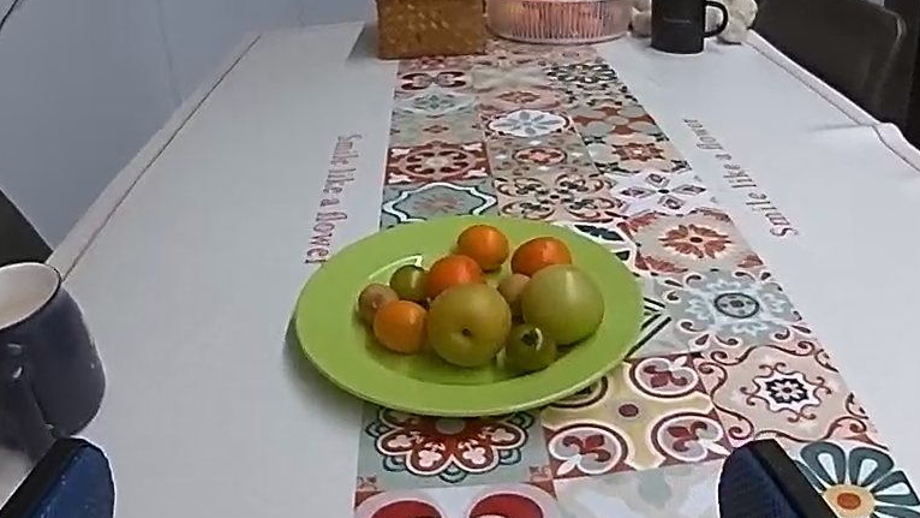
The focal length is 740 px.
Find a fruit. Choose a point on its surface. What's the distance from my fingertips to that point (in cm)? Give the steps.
Where the fingertips would meet: pixel (414, 428), depth ≈ 13.1 cm
Fruit: pixel (467, 327), depth ≈ 41.1 cm
Forward = object depth - fingertip depth = 41.1 - 13.1 = 28.0 cm
Right of the fingertips ≈ 2.9 cm
Down from the fingertips ≈ 1.6 cm
Distance = √(forward² + right² + down²) = √(28.0² + 2.9² + 1.6²) = 28.2 cm
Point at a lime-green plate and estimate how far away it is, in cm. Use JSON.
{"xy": [420, 386], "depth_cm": 40.5}
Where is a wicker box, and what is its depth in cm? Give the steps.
Pixel: (426, 12)
Edge pixels: (377, 16), (483, 9)
Apparent size = √((483 - 377)² + (16 - 9)²) = 106 px
Real size ≈ 15.3 cm
Depth = focal length · real size / apparent size = 740 · 15.3 / 106 = 106.8 cm
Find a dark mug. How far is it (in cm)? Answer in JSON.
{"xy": [27, 353], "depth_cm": 36.0}
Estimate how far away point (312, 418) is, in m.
0.41
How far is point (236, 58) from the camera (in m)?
1.16
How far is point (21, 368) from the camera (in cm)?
34.6
